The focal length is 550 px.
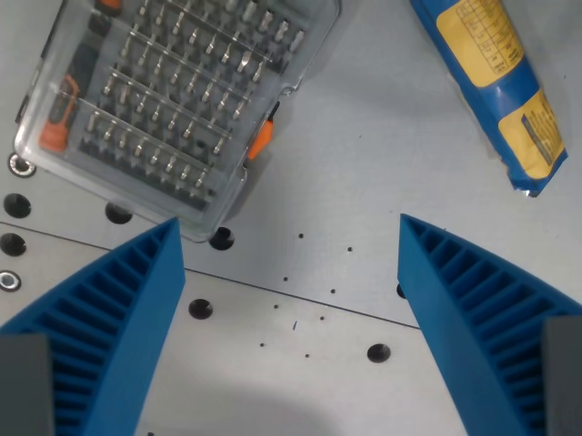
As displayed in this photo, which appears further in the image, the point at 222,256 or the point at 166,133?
the point at 222,256

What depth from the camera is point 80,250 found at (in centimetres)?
38.2

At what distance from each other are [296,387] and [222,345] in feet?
0.23

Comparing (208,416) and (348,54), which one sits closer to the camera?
(348,54)

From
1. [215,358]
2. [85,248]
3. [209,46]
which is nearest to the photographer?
[209,46]

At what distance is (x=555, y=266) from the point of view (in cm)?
39.2

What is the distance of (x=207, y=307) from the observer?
1.326ft

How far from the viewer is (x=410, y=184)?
14.37 inches

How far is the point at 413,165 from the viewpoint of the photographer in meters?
0.36

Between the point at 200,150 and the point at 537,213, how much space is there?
22.8 centimetres

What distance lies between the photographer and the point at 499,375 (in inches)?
4.04

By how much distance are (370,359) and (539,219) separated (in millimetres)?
159

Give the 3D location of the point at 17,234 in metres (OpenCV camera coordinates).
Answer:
(-0.188, 0.007, 0.377)

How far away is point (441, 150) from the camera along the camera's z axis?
35.5cm

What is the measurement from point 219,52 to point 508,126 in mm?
172

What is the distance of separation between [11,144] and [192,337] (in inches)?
7.16

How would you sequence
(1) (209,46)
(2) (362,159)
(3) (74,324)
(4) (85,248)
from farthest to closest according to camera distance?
(4) (85,248)
(2) (362,159)
(1) (209,46)
(3) (74,324)

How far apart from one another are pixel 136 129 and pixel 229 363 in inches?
7.70

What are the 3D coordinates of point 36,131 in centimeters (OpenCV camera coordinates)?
(-15.4, -5.6, 33.1)

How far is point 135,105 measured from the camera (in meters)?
0.32

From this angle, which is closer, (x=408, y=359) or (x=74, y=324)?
(x=74, y=324)

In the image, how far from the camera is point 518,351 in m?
0.10

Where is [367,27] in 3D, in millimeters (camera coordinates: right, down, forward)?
(43, -115, 322)
